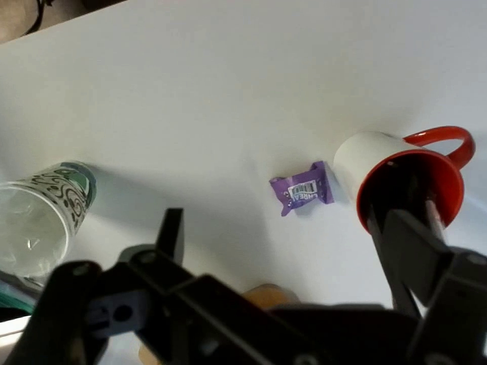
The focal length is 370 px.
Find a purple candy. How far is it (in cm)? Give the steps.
Pixel: (304, 188)
Endpoints: (276, 195), (327, 181)
Apparent span = √((327 - 276)² + (195 - 181)²) = 53 px
True span ≈ 5.9 cm
Distance from the camera = focal length · true span / apparent span = 370 · 5.9 / 53 = 41.2 cm
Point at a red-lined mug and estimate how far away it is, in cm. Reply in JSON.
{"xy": [371, 147], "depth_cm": 34.8}
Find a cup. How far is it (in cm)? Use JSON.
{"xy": [26, 214], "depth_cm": 33.6}
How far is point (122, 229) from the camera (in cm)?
46.0
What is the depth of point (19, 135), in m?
0.42
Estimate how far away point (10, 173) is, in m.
0.44
